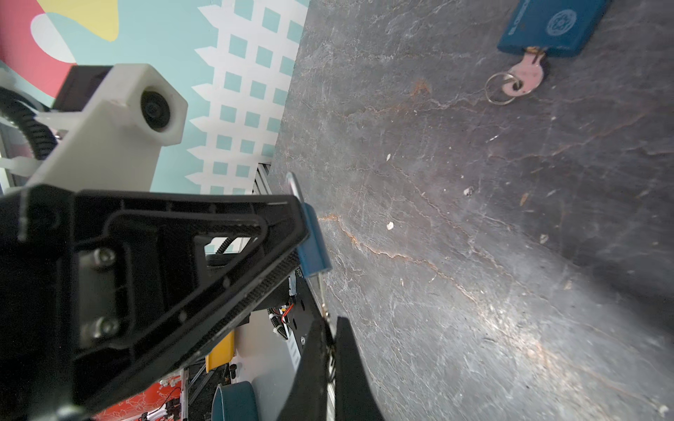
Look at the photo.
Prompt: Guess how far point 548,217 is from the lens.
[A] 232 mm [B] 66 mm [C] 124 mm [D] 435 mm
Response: C

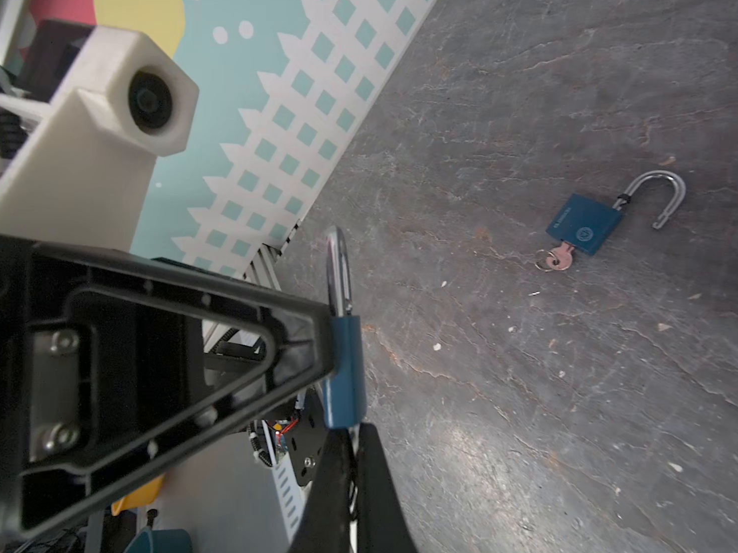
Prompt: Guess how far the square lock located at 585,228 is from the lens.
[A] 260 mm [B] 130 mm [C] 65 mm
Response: A

